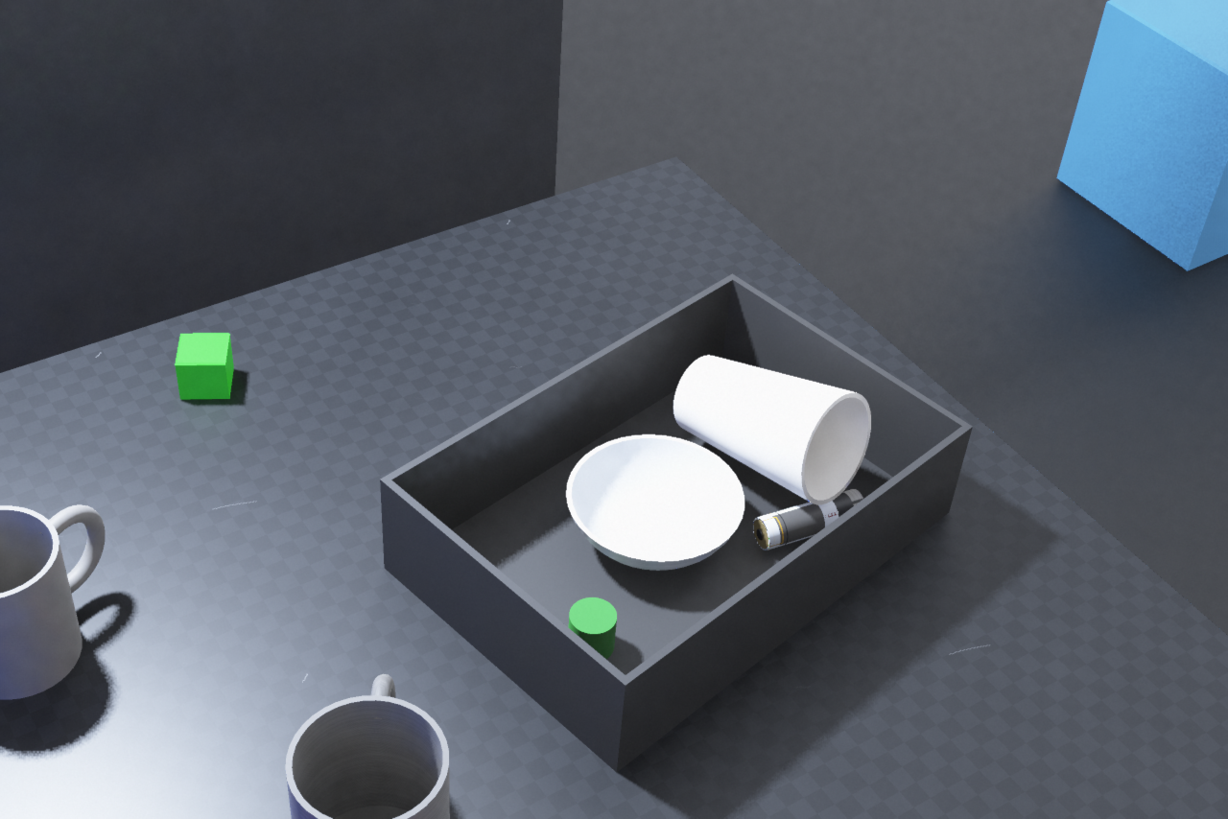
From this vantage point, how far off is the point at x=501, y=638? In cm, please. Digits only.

93.8

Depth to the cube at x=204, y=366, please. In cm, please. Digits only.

109.2

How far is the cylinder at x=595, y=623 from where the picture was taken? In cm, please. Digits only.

95.0

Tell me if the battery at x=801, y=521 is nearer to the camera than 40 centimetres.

No

